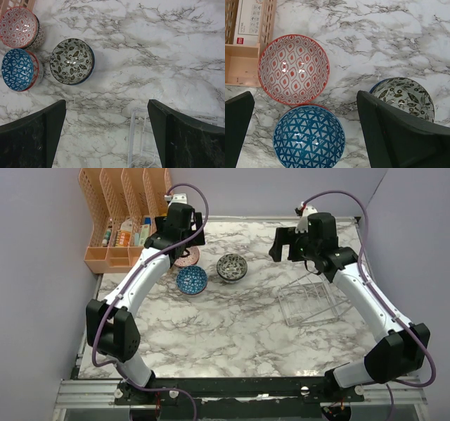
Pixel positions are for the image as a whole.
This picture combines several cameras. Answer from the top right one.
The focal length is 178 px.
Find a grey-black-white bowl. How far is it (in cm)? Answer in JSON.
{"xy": [406, 98], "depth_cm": 33.9}
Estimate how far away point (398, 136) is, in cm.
8.0
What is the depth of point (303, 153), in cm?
31.0
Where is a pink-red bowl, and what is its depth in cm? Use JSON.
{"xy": [294, 69], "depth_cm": 33.3}
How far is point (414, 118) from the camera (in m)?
0.087
